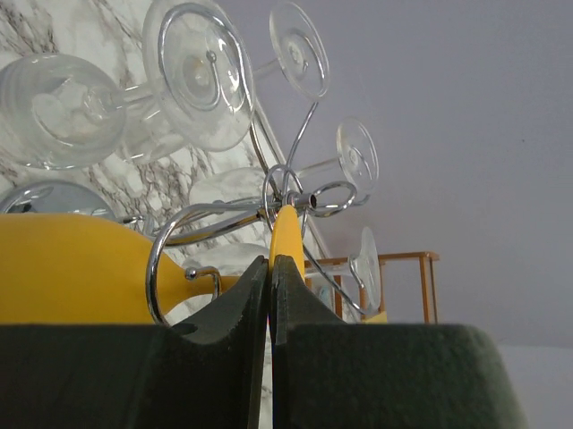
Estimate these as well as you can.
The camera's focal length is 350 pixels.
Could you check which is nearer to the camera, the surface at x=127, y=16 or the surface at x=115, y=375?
the surface at x=115, y=375
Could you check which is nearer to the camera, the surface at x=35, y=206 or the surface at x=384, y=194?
the surface at x=35, y=206
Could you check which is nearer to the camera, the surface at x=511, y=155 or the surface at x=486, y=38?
the surface at x=486, y=38
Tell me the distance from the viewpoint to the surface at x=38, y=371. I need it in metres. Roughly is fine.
0.03m
